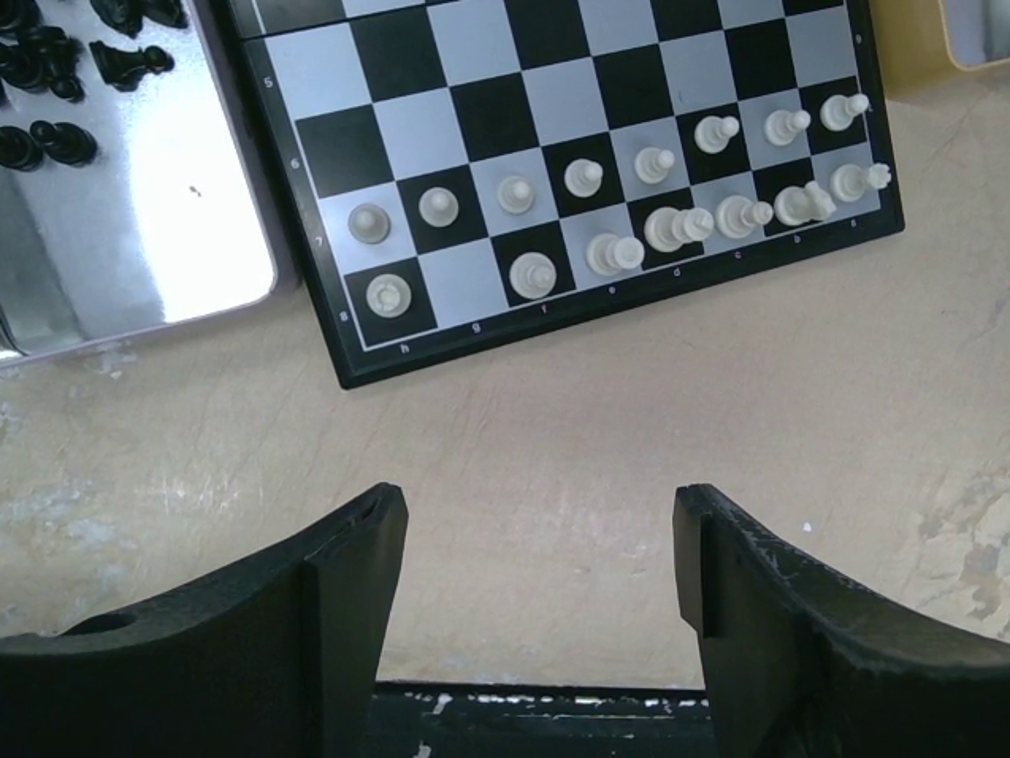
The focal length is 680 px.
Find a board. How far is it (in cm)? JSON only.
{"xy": [454, 92], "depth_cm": 28.1}
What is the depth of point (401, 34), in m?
0.273
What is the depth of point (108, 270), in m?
0.273
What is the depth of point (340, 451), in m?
0.308
